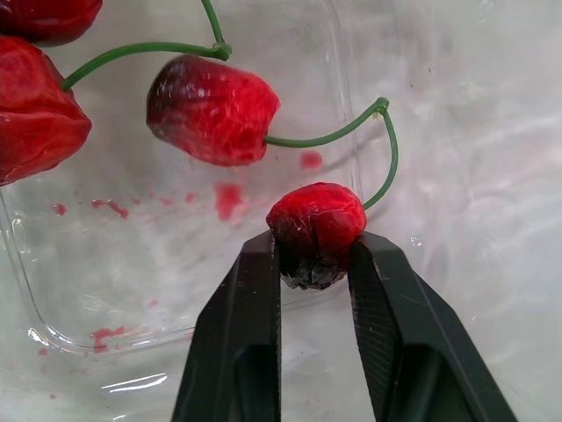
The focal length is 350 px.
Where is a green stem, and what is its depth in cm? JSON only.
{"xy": [217, 52], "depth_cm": 9.9}
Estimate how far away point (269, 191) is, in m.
0.121
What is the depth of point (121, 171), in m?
0.117
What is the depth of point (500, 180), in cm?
12.9
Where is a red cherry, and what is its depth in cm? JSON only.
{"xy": [209, 109], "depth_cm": 8.7}
